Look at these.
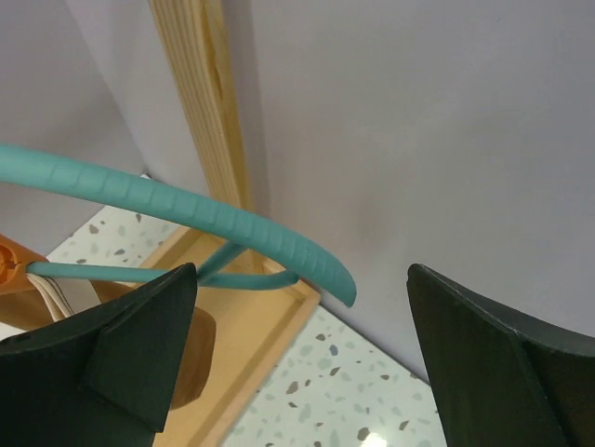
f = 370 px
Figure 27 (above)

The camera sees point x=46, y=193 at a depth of 50.8 cm.
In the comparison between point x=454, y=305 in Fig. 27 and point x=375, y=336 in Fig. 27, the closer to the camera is point x=454, y=305 in Fig. 27.
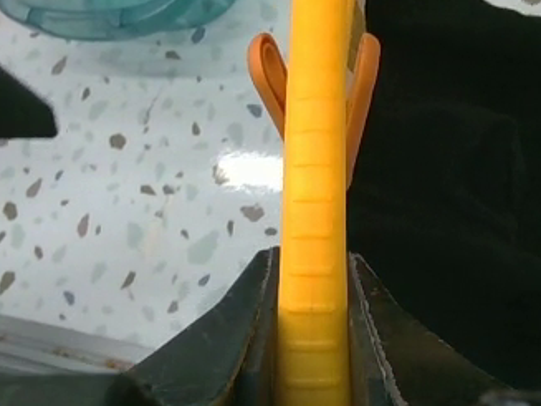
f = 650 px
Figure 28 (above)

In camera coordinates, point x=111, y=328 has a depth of 55.4 cm.
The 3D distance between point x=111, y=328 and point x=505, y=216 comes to 34.0 cm.
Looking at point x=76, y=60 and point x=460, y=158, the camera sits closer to point x=460, y=158.
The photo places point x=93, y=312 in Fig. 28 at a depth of 56.6 cm.
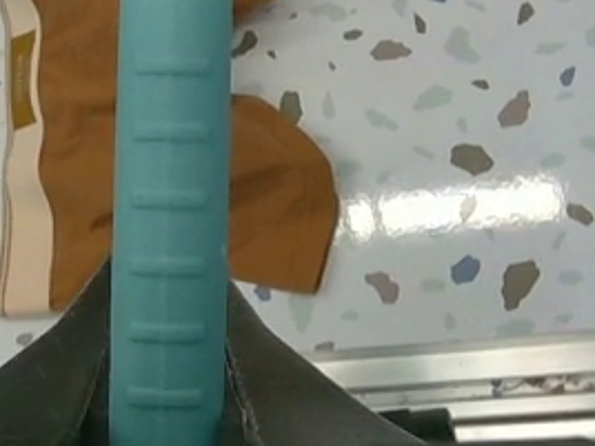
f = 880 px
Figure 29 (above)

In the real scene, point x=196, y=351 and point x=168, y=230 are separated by 1.2 cm, point to point.
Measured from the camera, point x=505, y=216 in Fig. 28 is 36.8 cm away.
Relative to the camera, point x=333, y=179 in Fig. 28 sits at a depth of 11.1 cm.
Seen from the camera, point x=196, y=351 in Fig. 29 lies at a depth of 8.2 cm.
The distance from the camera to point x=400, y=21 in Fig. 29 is 48.6 cm.
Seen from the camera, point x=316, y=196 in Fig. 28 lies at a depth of 11.0 cm.
